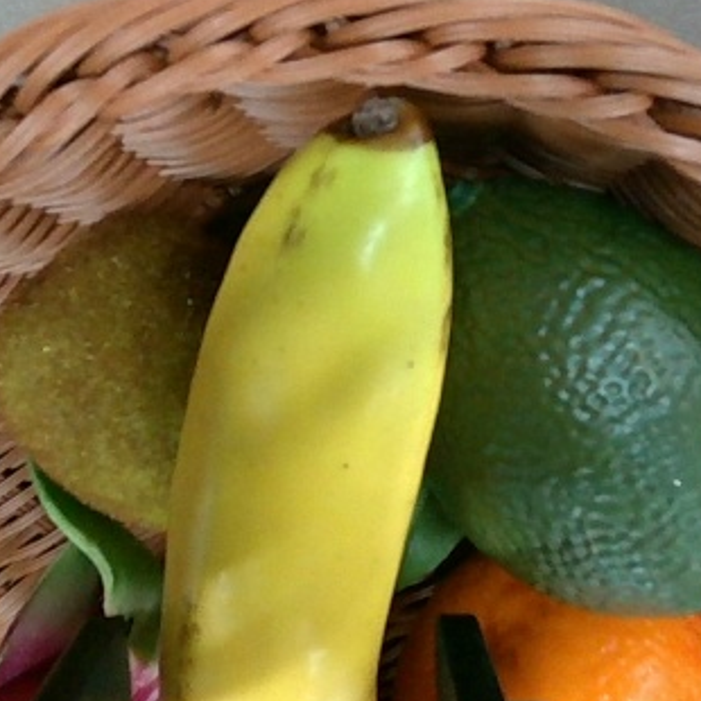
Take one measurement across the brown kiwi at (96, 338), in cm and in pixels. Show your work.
Actual span: about 5.1 cm
Edge pixels: (62, 486), (126, 213)
Span in the image = sqrt((126 - 62)^2 + (486 - 213)^2) = 280 px
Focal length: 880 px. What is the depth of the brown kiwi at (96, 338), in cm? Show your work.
Distance from the camera = focal length * actual span / span in the image = 880 * 5.1 / 280 = 16.0 cm
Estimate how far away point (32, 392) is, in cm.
15.4
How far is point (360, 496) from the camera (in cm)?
12.6
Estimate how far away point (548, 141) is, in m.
0.14
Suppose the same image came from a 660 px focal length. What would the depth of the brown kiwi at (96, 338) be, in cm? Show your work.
Distance from the camera = focal length * actual span / span in the image = 660 * 5.1 / 280 = 12.0 cm
